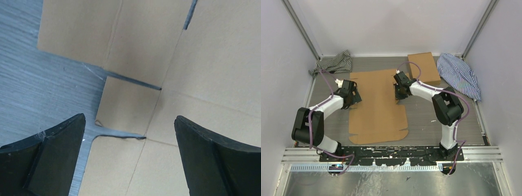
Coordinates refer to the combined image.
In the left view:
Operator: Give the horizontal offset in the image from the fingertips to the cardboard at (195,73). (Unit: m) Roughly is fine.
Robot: 0.07 meters to the right
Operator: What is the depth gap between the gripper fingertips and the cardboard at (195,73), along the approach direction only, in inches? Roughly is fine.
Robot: 2 inches
